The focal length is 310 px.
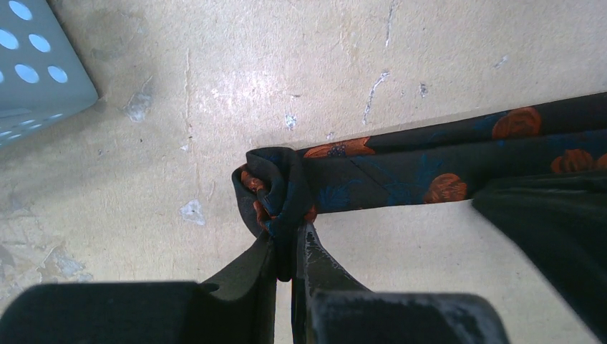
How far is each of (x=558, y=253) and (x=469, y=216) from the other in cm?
5.4

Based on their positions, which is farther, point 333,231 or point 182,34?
point 333,231

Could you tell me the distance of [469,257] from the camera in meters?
0.183

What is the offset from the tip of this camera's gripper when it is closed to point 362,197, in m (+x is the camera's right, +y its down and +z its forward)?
(0.038, -0.013, 0.022)

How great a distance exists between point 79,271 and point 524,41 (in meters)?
0.306

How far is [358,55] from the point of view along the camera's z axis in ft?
0.504

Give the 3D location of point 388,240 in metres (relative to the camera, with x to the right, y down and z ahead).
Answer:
(0.048, 0.039, 0.185)

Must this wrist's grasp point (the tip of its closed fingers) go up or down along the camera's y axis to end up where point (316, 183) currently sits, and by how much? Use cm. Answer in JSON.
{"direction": "up", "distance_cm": 2.1}

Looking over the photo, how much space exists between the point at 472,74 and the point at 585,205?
76mm

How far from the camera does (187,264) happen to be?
0.677 feet

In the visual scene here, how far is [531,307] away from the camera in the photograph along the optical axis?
0.190 meters

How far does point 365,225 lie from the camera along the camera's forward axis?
0.602 feet

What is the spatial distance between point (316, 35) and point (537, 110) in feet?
0.378

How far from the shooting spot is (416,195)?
16.6cm

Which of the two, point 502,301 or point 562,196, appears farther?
point 502,301

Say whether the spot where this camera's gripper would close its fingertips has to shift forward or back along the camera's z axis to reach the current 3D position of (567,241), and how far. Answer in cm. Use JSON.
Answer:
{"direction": "back", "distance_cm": 3.2}

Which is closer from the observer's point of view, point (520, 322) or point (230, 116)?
point (230, 116)

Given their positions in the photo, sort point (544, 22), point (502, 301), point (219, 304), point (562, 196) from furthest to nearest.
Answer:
1. point (502, 301)
2. point (544, 22)
3. point (562, 196)
4. point (219, 304)

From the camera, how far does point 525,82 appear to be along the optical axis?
0.490 feet

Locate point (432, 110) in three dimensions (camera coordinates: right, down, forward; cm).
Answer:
(6.4, -3.3, 15.8)

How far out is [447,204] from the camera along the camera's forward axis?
17.4cm

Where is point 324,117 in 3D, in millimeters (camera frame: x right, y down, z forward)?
(9, -31, 165)

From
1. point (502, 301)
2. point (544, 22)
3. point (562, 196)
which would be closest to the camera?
point (562, 196)

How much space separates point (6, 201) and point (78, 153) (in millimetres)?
71

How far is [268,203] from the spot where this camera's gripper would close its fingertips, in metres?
0.023

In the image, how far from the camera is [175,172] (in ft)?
0.606

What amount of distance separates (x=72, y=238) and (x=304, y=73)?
7.61 inches
